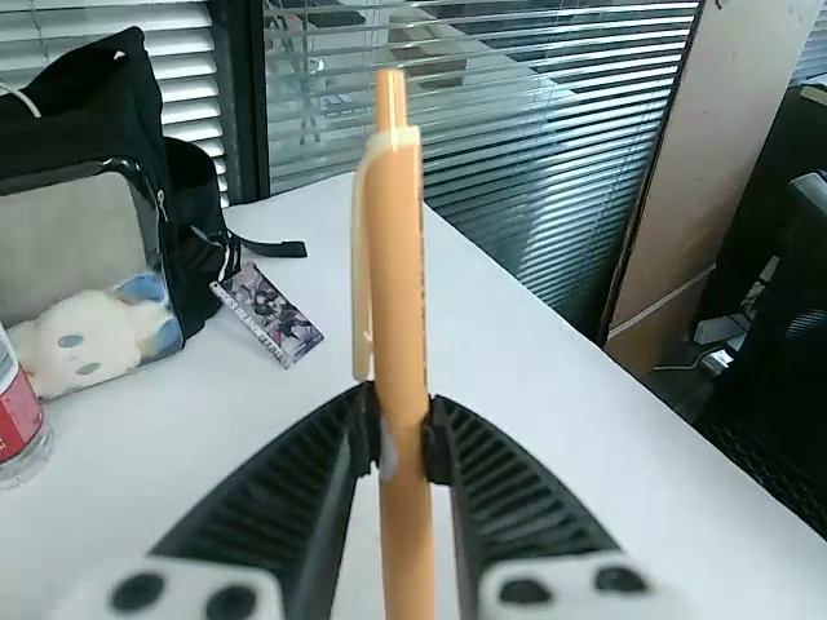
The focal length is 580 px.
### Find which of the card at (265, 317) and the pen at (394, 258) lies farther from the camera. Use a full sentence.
For the card at (265, 317) versus the pen at (394, 258), the deeper object is the card.

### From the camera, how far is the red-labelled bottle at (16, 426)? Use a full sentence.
The red-labelled bottle at (16, 426) sits 14.9 inches from the camera.

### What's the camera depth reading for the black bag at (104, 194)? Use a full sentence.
The estimated depth of the black bag at (104, 194) from the camera is 15.4 inches.

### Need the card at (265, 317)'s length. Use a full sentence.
End to end, the card at (265, 317) spans about 3.8 inches.

